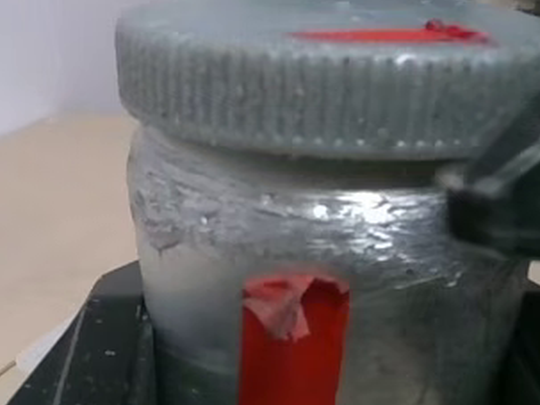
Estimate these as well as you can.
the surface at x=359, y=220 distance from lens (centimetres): 6
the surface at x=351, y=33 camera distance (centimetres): 6
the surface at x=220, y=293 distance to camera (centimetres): 6
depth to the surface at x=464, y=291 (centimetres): 6
